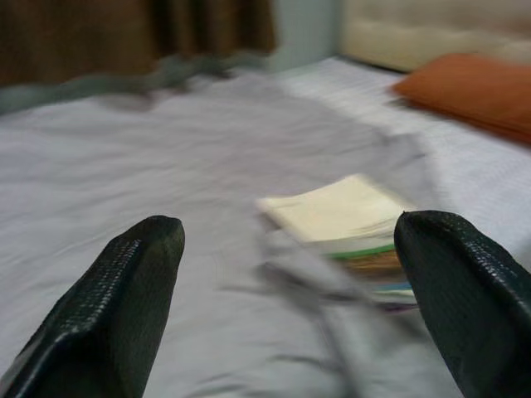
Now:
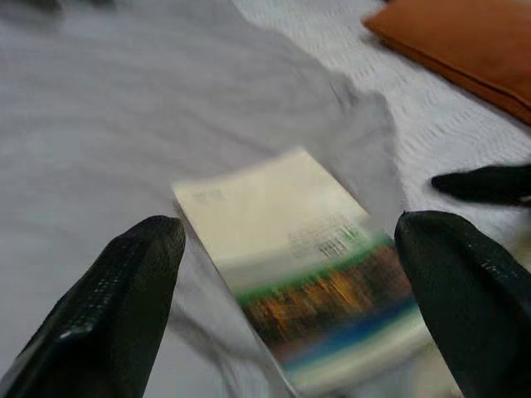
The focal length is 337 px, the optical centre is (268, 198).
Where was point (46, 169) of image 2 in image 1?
[158, 197]
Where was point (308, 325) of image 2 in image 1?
[379, 274]
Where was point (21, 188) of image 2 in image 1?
[143, 209]
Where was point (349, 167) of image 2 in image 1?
[393, 183]
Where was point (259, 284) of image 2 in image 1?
[337, 252]
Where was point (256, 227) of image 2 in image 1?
[326, 223]
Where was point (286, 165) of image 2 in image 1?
[342, 186]
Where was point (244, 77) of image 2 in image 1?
[298, 132]
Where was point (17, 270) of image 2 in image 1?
hidden
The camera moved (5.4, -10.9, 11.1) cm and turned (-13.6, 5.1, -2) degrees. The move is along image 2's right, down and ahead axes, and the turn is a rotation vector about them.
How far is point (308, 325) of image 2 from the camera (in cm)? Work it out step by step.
In image 1: (379, 274)
Lens distortion: small
Without the rotation = (379, 274) rotated by (13.6, -5.1, 2) degrees = (343, 195)
Shift in y = 195 - 325 = -130 px
Pixels from centre = 195 - 198 = -3 px
Depth = (focal length * move down - pixels from centre * move ahead) / shift = (337 * (-10.9) - (-3) * 11.1) / (-130) = (-3673.3 - (-33.3)) / (-130) = -3640 / (-130) = 28.0 cm
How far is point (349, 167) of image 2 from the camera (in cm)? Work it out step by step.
In image 1: (393, 183)
Lens distortion: small
Without the rotation = (393, 183) rotated by (13.6, -5.1, 2) degrees = (366, 106)
Shift in y = 106 - 167 = -61 px
Pixels from centre = 106 - 198 = -92 px
Depth = (focal length * move down - pixels from centre * move ahead) / shift = (337 * (-10.9) - (-92) * 11.1) / (-61) = (-3673.3 - (-1021.2)) / (-61) = -2652.1 / (-61) = 43.5 cm
